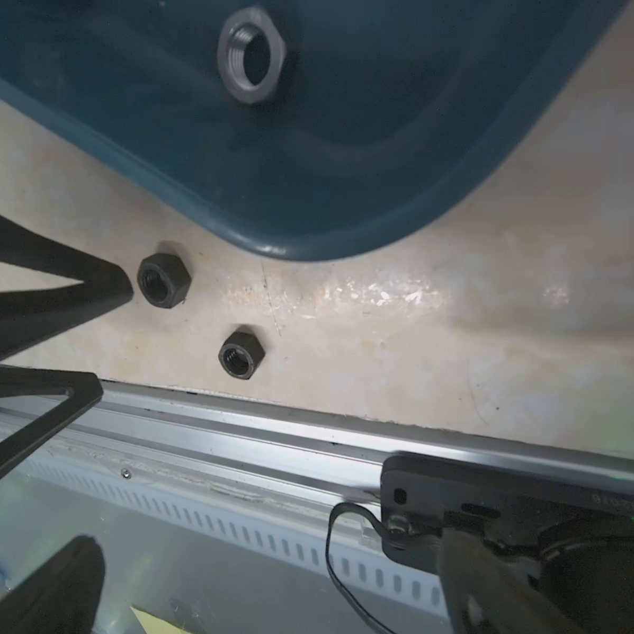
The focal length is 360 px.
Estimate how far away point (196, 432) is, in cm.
25.1
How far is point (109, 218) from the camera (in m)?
0.195
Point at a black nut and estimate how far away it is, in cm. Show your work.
Location: (164, 279)
Opposite edges: (142, 292), (185, 267)
Size in pixels = sqrt((185 - 142)**2 + (292 - 267)**2) = 50 px
Physical size ~ 2.6 cm
Distance from the camera = focal length * physical size / size in pixels = 360 * 2.6 / 50 = 18.7 cm
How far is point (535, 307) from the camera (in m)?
0.131
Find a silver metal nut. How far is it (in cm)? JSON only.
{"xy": [249, 23], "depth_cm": 11.7}
